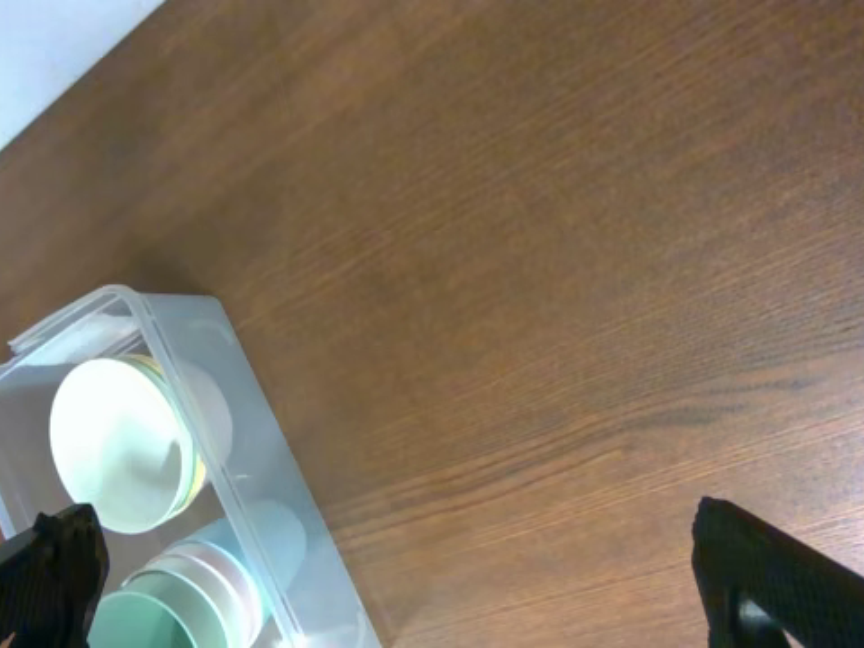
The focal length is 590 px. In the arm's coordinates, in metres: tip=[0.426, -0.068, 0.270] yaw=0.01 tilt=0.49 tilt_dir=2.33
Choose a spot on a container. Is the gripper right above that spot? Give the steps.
Container: pixel (76, 335)
Going straight down, the gripper lands at: (545, 349)
Offset right in the image ≈ -0.300 m
Offset up in the image ≈ 0.002 m
Image right, in the arm's axes = (cos(yaw), sin(yaw)) = (cos(0.01), sin(0.01)) = (1.000, 0.010)
Image up, in the arm's axes = (-sin(yaw), cos(yaw)) = (-0.010, 1.000)
Move = offset right · image right + offset up · image up = -0.300 · (1.000, 0.010) + 0.002 · (-0.010, 1.000) = (-0.300, -0.001) m
Goal = tip + move = (0.426, -0.068) + (-0.300, -0.001) = (0.126, -0.069) m
Length of the move = √((-0.300)² + (-0.001)²) = 0.300 m
Lined up (within 0.02 m)? 0.300 ≥ 0.02, so no
